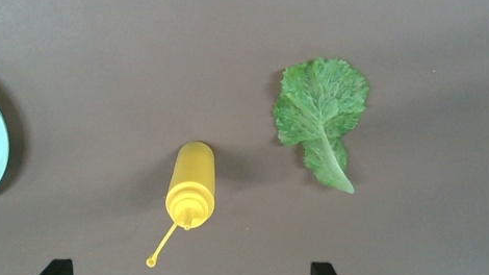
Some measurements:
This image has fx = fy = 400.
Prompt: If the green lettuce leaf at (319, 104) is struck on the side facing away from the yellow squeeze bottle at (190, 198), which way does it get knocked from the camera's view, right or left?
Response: left

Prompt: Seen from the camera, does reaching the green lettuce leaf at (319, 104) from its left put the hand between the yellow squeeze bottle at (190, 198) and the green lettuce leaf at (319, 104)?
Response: yes

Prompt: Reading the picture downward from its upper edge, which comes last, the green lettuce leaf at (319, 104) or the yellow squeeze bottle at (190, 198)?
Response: the yellow squeeze bottle

